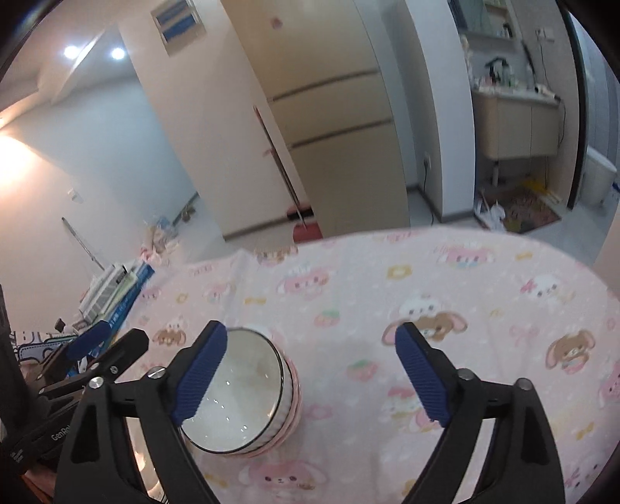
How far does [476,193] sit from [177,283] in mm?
1889

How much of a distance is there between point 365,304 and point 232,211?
1.741 meters

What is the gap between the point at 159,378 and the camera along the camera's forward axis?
0.207ft

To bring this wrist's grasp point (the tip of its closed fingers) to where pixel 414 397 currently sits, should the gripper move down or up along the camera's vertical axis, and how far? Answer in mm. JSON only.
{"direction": "down", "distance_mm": 97}

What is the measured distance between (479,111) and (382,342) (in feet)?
4.558

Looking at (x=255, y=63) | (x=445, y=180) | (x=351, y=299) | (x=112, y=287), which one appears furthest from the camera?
(x=445, y=180)

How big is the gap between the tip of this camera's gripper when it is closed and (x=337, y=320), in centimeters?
16.2

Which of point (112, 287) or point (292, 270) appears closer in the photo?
point (292, 270)

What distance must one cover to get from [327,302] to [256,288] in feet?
0.413

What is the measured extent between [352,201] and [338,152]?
0.274m

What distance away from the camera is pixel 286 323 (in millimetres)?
305

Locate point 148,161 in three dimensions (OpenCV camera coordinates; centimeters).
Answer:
(-212.2, -129.1, 245.2)

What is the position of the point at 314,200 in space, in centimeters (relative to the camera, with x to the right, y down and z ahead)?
(3.0, -30.4, 121.0)

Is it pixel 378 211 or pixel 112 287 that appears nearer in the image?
pixel 112 287

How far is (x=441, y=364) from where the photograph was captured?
7.1 cm

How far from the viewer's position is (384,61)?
1.041 m

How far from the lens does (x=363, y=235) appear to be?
0.382m

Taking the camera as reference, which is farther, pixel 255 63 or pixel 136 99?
pixel 136 99

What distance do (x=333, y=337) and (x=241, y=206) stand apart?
169.7 centimetres

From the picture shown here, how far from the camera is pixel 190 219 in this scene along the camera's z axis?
289.6 centimetres

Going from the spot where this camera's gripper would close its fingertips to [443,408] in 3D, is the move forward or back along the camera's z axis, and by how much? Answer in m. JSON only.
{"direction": "back", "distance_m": 0.073}

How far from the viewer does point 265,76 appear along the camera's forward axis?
0.789 metres

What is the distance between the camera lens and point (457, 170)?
1088 mm

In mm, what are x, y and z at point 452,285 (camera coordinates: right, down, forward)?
(181, 33, 260)

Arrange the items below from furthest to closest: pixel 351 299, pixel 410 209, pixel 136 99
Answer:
pixel 136 99 → pixel 410 209 → pixel 351 299

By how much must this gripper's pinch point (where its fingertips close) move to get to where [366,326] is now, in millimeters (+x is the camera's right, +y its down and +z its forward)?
(66, 41, 135)

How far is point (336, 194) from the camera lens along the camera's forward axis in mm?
1180
